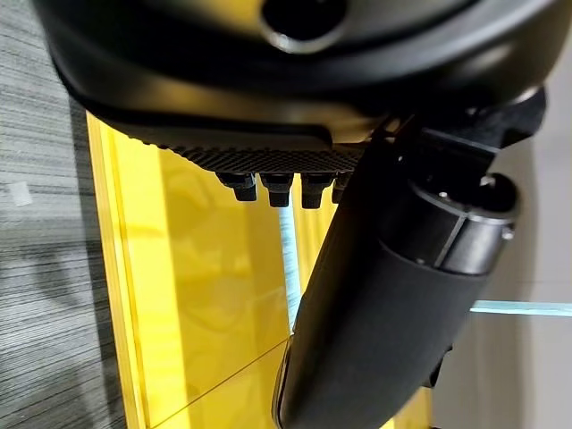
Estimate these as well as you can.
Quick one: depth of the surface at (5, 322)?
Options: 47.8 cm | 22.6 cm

47.8 cm

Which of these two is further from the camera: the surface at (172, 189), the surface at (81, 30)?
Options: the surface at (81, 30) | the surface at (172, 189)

the surface at (172, 189)

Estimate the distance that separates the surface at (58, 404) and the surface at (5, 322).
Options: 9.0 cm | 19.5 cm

19.5 cm

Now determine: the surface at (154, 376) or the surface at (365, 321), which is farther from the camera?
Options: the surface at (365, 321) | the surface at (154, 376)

the surface at (154, 376)

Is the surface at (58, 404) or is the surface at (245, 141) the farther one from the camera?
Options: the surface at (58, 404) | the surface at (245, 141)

the surface at (58, 404)

